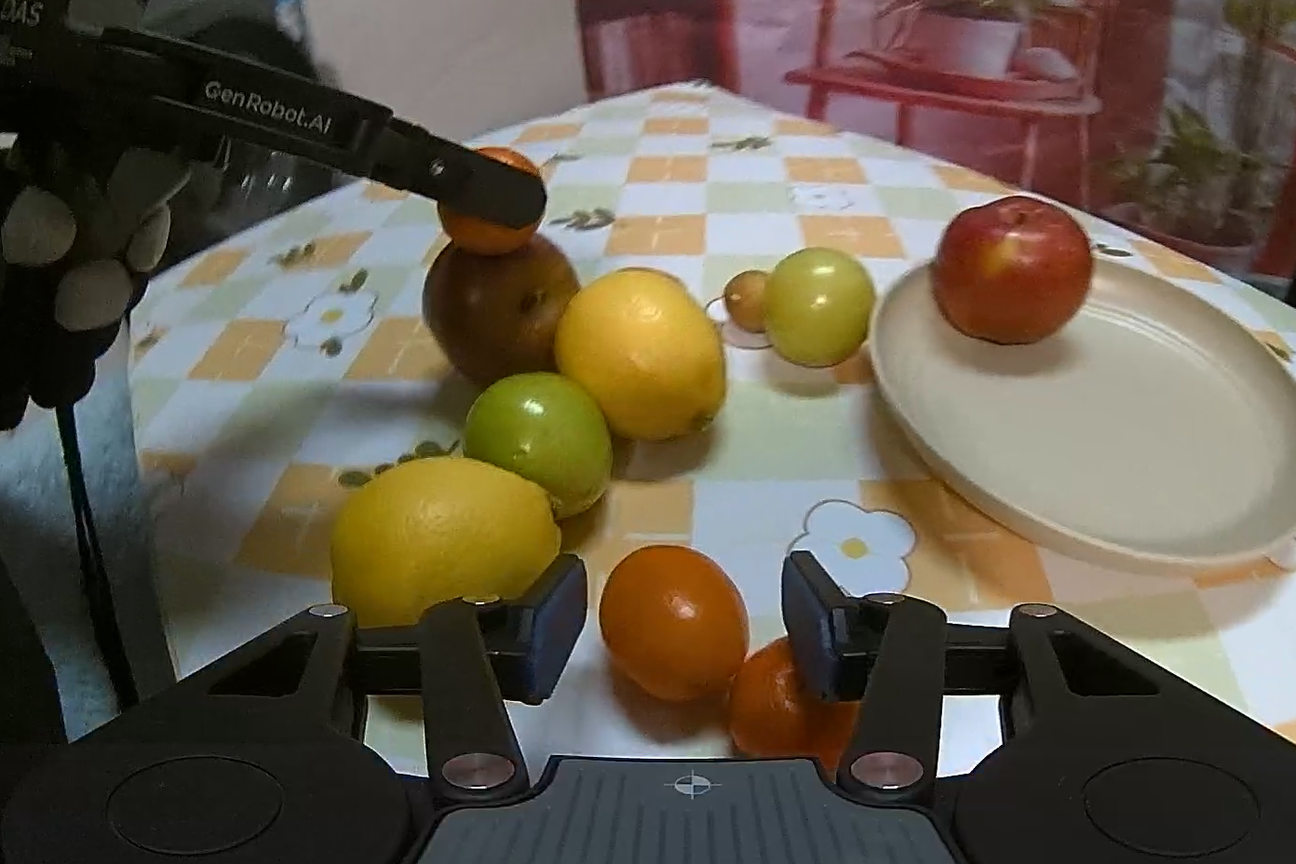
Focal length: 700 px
**Question:** Compare the red apple near (x=1013, y=267) and the orange near (x=671, y=616). Which is longer in real life?
**Answer:** the red apple

**Question:** Quick one: in the image, is the orange near (x=671, y=616) right of the red apple near (x=1013, y=267) or left of it?
**Answer:** left

**Question:** Is the orange near (x=671, y=616) supposed to come closer to the camera or go farther from the camera to get to the dark brown fruit near (x=491, y=314)?
**Answer:** farther

**Question:** Compared to the orange near (x=671, y=616), is the beige plate near (x=1142, y=436) more to the left or to the right in this photo?
**Answer:** right

**Question:** vertically in the picture, does the beige plate near (x=1142, y=436) go down or up to reach the orange near (x=671, y=616)?
**Answer:** down

**Question:** Which vertical direction in the frame gets the dark brown fruit near (x=491, y=314) over to the orange near (x=671, y=616)?
**Answer:** down

